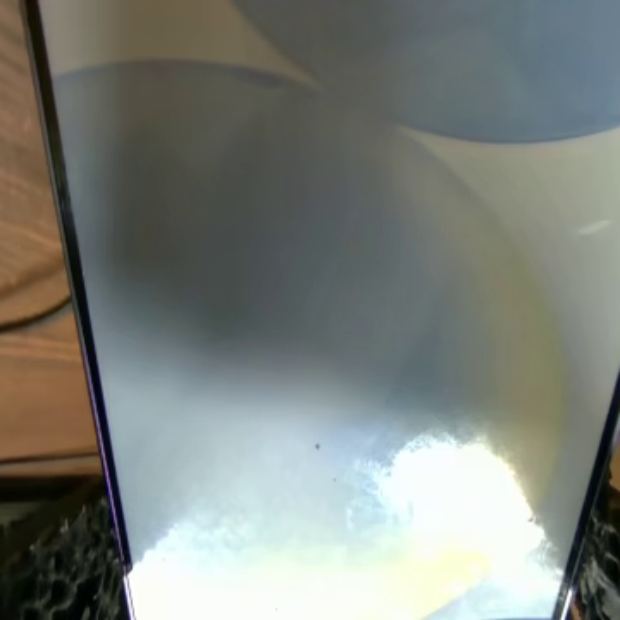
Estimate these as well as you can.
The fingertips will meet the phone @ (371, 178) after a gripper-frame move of 2mm to the right, 56mm up and 1mm back.
